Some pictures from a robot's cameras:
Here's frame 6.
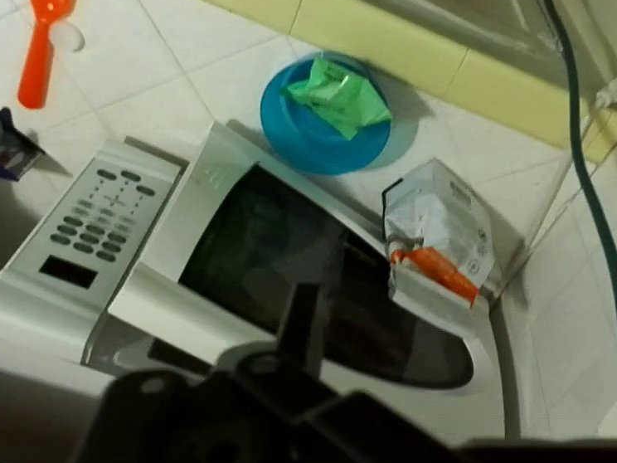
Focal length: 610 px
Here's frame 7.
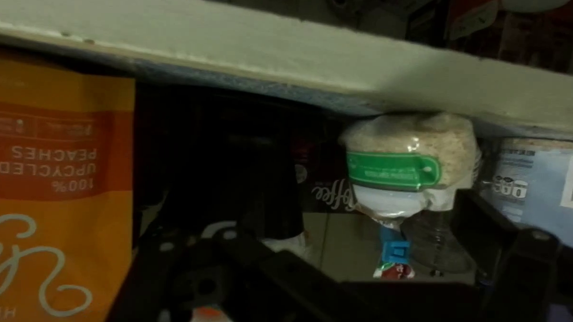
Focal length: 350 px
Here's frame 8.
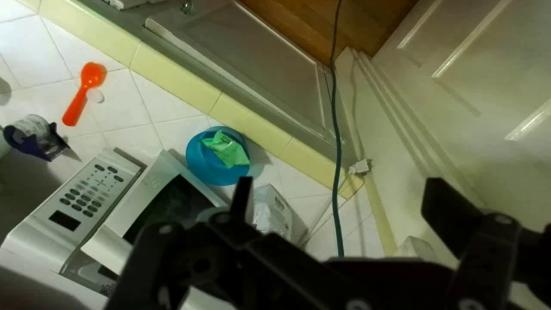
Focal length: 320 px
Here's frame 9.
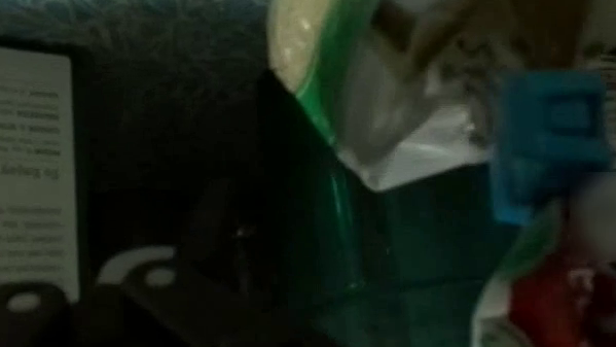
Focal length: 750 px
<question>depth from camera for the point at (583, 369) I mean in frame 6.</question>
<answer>52.1 cm.</answer>
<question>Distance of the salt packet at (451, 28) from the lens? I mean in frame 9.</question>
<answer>12.9 cm.</answer>
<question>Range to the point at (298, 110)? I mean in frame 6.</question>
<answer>59.0 cm.</answer>
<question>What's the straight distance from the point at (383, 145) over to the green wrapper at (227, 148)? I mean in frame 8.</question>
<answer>34.9 cm.</answer>
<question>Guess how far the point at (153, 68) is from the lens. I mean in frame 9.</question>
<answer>22.4 cm.</answer>
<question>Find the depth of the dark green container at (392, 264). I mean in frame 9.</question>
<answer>19.5 cm.</answer>
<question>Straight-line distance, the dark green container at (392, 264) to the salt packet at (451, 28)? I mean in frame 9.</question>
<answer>8.2 cm.</answer>
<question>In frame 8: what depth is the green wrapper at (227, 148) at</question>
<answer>56.9 cm.</answer>
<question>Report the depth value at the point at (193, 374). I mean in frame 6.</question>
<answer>50.9 cm.</answer>
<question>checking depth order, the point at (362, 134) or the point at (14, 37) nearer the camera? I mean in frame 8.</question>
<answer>The point at (14, 37).</answer>
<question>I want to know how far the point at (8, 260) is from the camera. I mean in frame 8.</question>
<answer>43.0 cm.</answer>
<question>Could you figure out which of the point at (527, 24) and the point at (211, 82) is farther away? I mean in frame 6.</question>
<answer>The point at (527, 24).</answer>
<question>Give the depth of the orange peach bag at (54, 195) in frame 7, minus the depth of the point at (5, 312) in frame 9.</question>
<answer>6.2 cm.</answer>
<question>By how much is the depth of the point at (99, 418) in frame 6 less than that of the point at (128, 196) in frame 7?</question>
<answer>9.1 cm.</answer>
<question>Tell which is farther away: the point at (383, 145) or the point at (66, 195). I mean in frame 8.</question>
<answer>The point at (383, 145).</answer>
